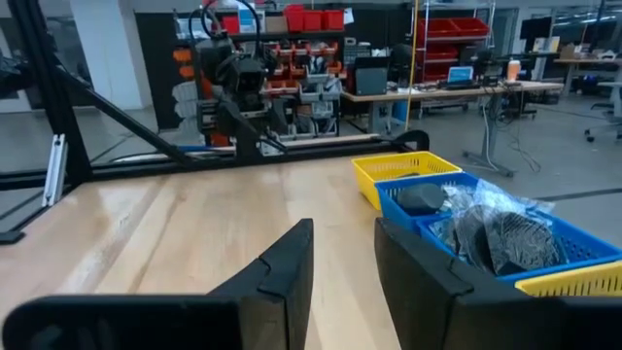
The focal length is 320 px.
[INFO] greater camera distance (pixel [255, 248], pixel [484, 158]): Pixel [484, 158]
[INFO] 3D dist pixel [196, 280] to pixel [438, 224]: 28.4cm
[INFO] pixel [196, 280] z-depth: 36.6cm
